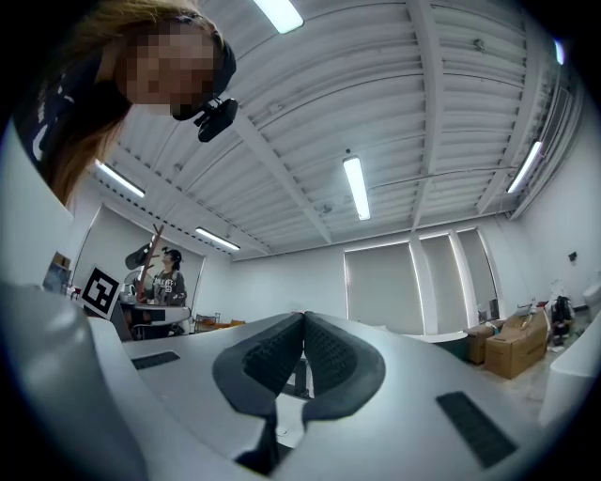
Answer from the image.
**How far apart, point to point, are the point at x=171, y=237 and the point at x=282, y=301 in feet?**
13.8 ft.

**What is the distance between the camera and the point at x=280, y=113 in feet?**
4.5 ft.

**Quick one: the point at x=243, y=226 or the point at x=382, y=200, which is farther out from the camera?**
The point at x=243, y=226.

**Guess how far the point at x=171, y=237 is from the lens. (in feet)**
12.3 ft.

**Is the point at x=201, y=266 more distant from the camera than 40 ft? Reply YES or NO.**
NO.

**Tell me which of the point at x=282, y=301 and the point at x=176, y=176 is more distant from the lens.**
The point at x=282, y=301.

